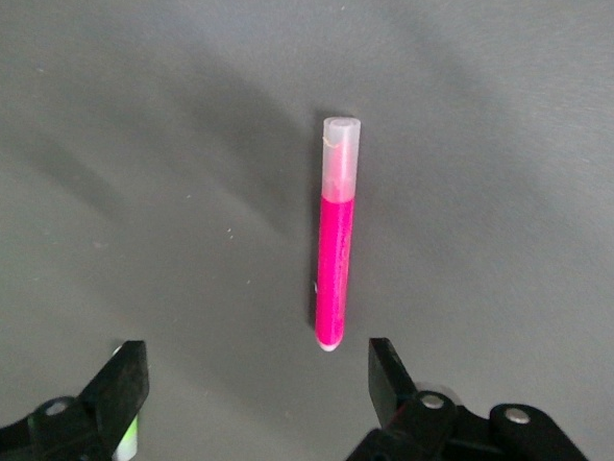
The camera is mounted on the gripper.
* **the pink marker @ 334,243 sideways correction:** 35 millimetres to the right
* **the pink marker @ 334,243 forward offset from fingertips along the gripper's axis:** 40 millimetres
* **wrist image vertical delta from the tool axis to the pink marker @ 334,243:** 45 millimetres up
